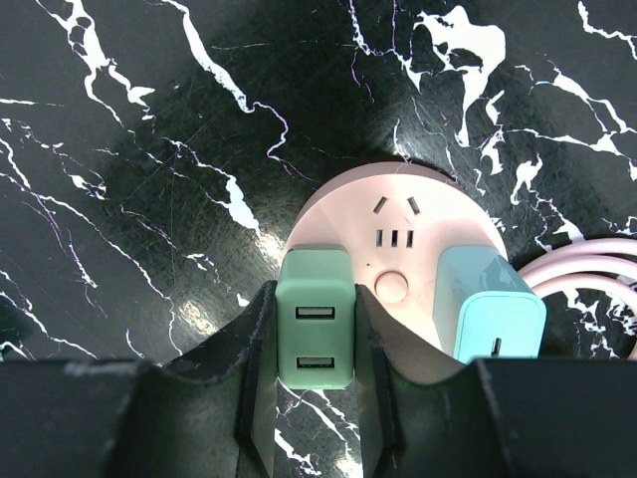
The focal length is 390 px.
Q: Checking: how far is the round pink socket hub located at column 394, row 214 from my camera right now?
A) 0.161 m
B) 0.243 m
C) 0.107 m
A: A) 0.161 m
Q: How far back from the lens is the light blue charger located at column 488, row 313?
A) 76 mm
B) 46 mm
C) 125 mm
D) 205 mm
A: C) 125 mm
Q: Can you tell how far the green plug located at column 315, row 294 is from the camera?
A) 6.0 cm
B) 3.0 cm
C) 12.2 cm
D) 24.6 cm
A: C) 12.2 cm
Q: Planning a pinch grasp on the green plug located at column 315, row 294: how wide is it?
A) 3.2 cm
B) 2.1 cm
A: B) 2.1 cm
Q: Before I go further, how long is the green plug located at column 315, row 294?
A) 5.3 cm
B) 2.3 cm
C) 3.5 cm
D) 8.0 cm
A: A) 5.3 cm
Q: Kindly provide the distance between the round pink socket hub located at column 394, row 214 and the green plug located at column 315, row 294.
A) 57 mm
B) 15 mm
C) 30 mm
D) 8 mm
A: A) 57 mm
